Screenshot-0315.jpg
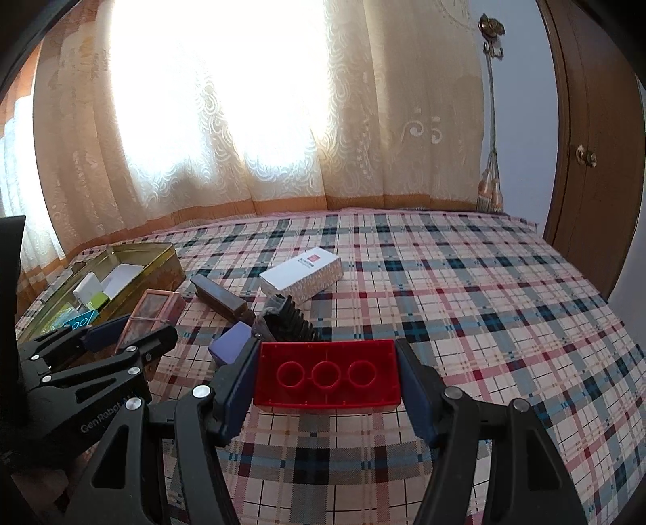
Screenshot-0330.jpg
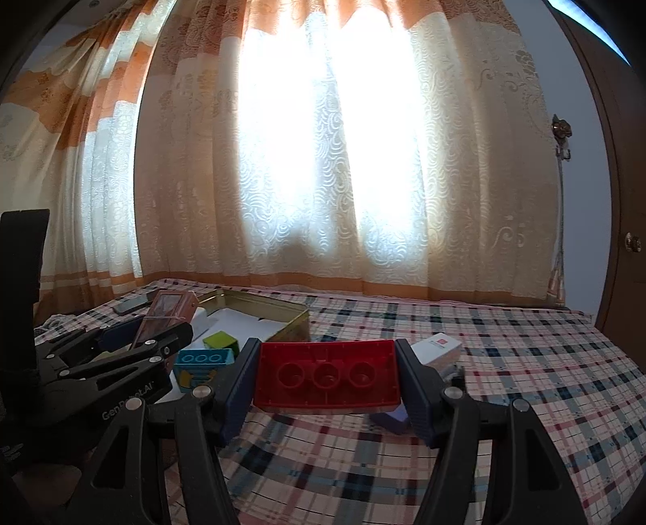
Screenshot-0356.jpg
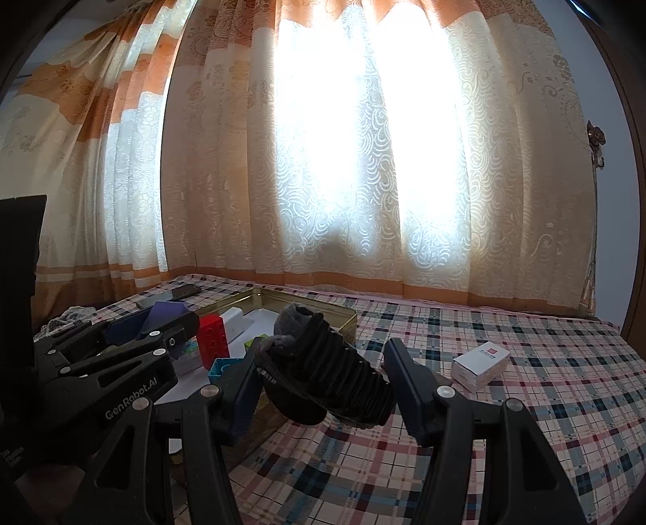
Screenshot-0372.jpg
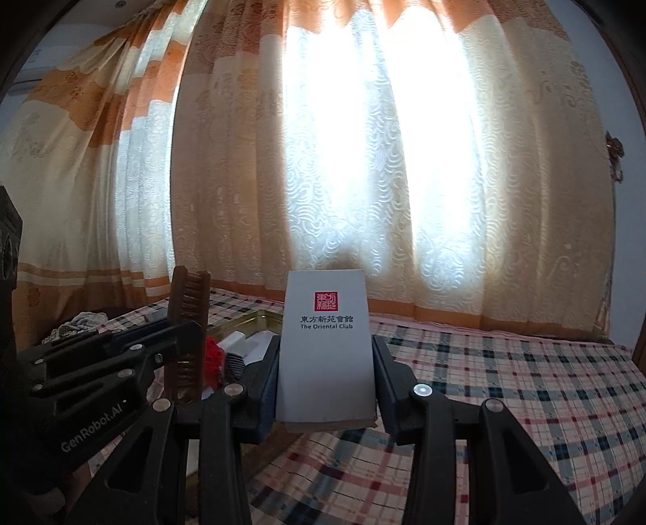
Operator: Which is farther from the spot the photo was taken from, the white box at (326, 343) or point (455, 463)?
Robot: white box at (326, 343)
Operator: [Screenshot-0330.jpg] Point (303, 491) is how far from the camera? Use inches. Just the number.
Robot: 5.2
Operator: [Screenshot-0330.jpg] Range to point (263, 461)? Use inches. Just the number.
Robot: 6.2
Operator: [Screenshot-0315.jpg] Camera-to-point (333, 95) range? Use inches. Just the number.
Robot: 13.2
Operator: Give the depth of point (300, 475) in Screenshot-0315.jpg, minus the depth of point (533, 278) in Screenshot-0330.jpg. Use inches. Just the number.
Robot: -12.0
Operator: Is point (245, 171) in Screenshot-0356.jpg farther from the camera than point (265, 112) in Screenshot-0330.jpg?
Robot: Yes
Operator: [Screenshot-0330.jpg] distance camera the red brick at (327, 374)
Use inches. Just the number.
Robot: 4.1
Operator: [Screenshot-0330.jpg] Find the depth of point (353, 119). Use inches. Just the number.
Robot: 16.8
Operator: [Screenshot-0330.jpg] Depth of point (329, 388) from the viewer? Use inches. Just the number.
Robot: 3.7
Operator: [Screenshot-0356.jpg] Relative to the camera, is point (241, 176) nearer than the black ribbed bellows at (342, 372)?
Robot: No
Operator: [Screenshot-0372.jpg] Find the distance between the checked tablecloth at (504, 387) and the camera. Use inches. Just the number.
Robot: 9.9
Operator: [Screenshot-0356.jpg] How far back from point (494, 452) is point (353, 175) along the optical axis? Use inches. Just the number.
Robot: 16.4
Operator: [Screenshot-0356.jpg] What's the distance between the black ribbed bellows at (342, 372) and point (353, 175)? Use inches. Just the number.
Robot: 17.7
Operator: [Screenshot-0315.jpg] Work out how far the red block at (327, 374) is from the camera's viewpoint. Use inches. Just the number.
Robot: 4.1
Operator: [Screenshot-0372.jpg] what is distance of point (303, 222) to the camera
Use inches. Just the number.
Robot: 20.1
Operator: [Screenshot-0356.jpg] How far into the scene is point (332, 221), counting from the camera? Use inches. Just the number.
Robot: 21.1
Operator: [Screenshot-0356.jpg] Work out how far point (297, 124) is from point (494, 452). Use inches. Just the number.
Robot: 22.8
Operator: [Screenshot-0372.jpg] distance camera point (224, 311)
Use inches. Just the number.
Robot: 20.8
